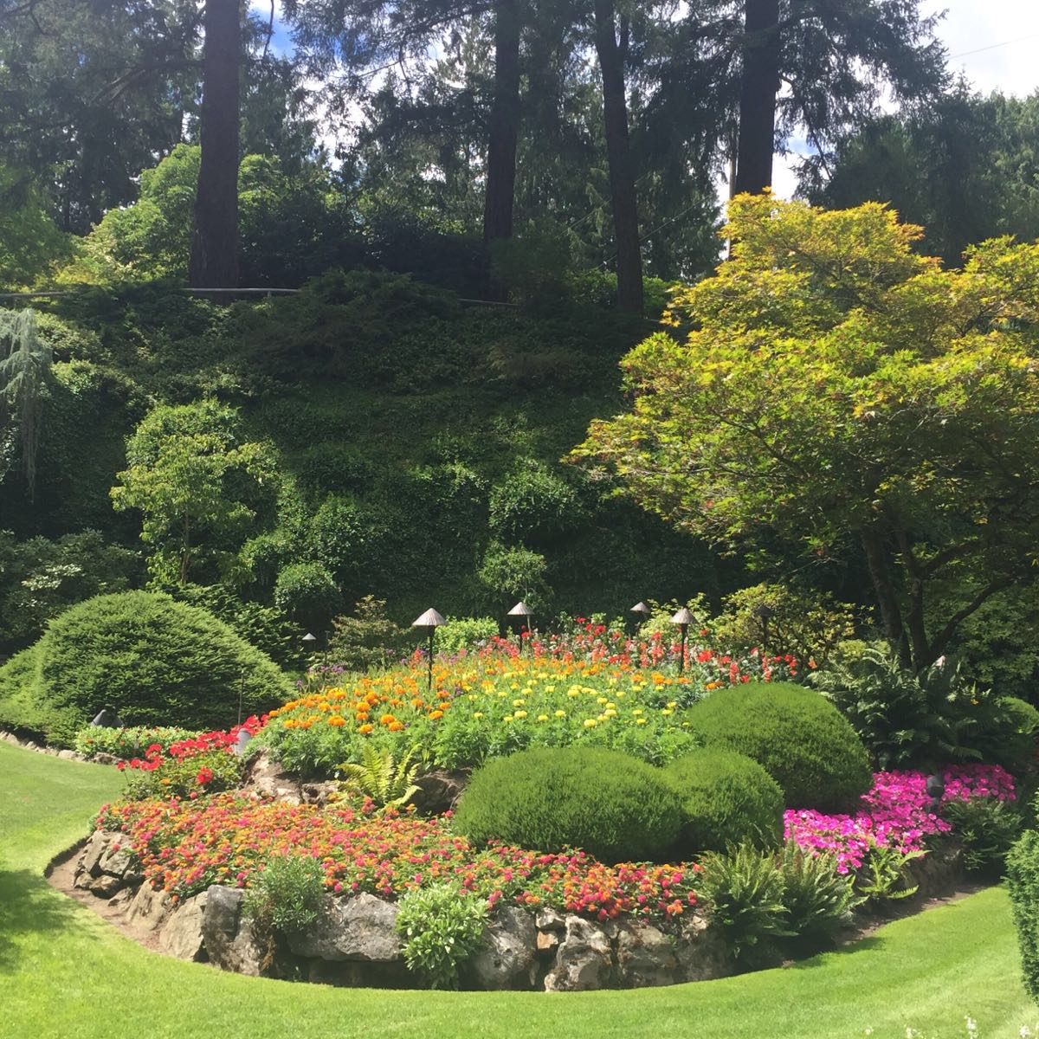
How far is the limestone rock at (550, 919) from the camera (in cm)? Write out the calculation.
Opposite edges: (535, 919), (565, 919)
Physical span ≈ 16.6 cm
Apparent span = 565 − 535 = 30 px
Focal length ≈ 940 px
Depth = focal length × physical span ÷ apparent span = 940 × 16.6 ÷ 30 = 520.1 cm
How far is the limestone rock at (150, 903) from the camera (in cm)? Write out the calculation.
Opposite edges: (150, 883), (128, 924)
Physical span ≈ 28.9 cm
Apparent span = √((150 − 128)² + (924 − 883)²) = 47 px
Depth = focal length × physical span ÷ apparent span = 940 × 28.9 ÷ 47 = 578.0 cm
